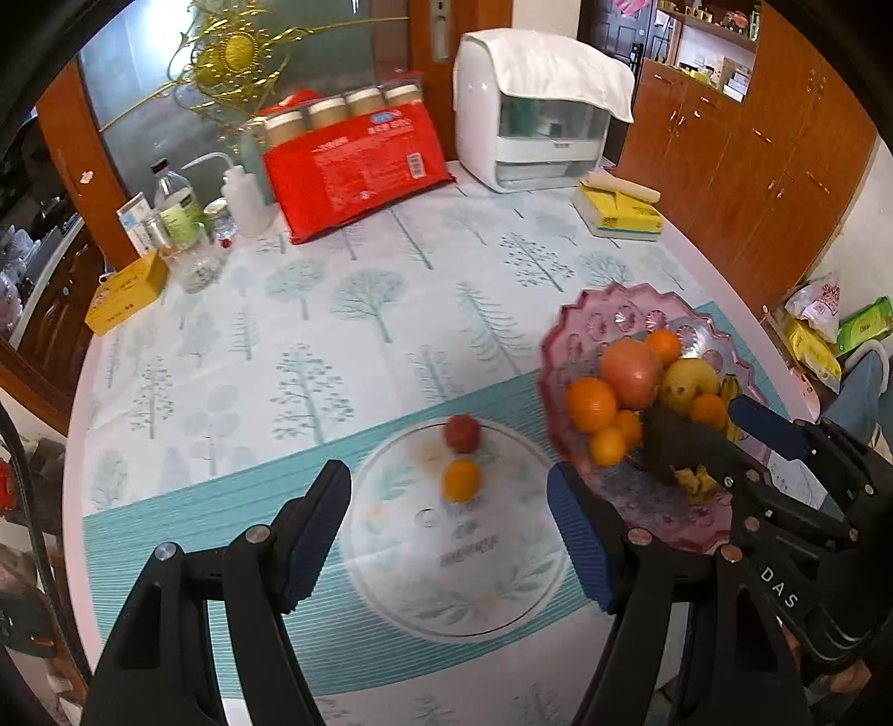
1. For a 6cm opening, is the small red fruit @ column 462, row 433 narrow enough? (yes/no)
yes
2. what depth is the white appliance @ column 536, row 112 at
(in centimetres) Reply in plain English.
Looking through the camera, the white appliance @ column 536, row 112 is about 41cm away.
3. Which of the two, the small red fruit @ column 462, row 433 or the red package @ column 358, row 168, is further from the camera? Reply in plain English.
Measured from the camera, the farther of the small red fruit @ column 462, row 433 and the red package @ column 358, row 168 is the red package.
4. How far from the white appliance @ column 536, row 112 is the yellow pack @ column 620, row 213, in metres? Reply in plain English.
A string stretched from the yellow pack @ column 620, row 213 to the white appliance @ column 536, row 112 would measure 0.21m.
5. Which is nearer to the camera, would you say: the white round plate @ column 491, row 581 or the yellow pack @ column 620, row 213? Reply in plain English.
Comparing how far the white round plate @ column 491, row 581 and the yellow pack @ column 620, row 213 are from the camera, the nearer is the white round plate.
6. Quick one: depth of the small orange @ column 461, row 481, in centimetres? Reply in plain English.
Seen from the camera, the small orange @ column 461, row 481 lies at a depth of 27cm.
